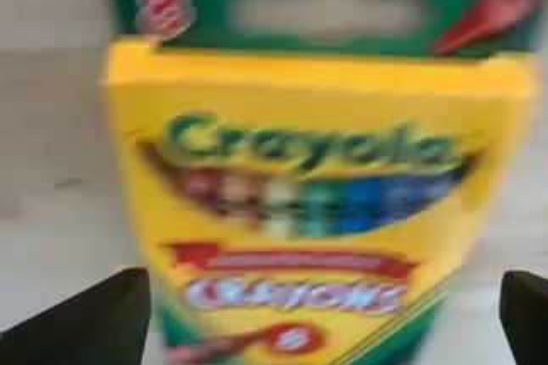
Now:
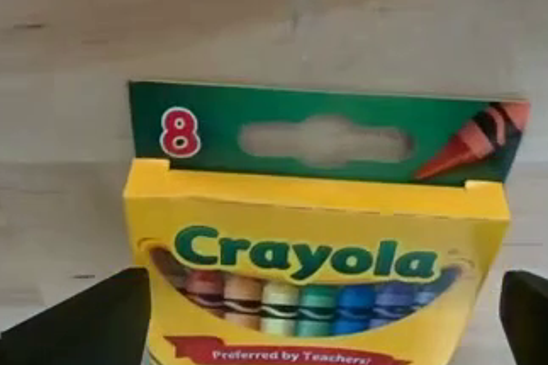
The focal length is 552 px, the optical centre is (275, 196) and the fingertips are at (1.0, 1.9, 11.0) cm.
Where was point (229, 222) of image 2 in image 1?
[223, 110]
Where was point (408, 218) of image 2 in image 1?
[423, 100]
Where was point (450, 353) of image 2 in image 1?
[464, 253]
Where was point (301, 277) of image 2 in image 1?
[305, 170]
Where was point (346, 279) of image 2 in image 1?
[355, 171]
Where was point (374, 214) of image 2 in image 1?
[385, 97]
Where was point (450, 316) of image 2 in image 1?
[466, 211]
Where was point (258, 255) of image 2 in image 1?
[259, 146]
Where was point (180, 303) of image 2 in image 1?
[175, 205]
